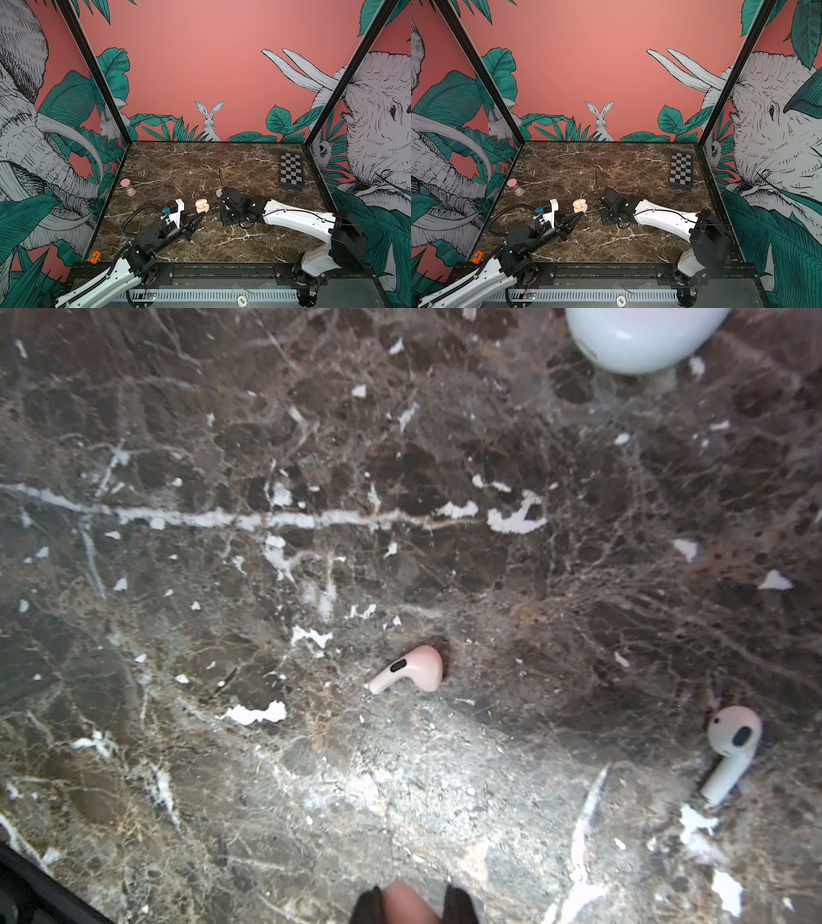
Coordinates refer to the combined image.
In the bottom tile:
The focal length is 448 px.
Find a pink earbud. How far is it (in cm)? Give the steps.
Position in the image: (413, 667)
Endpoints: (382, 670), (443, 667)
Size in the image = sqrt((443 - 382)**2 + (670 - 667)**2) = 61 px
Real size ~ 2.3 cm
Distance = focal length * real size / size in the image = 448 * 2.3 / 61 = 16.9 cm
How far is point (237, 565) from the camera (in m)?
0.202
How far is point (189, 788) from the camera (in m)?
0.219
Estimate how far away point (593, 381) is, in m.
0.155
